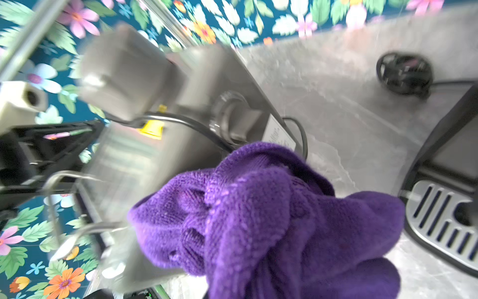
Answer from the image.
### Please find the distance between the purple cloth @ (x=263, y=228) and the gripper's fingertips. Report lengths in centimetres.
About 4.3 centimetres

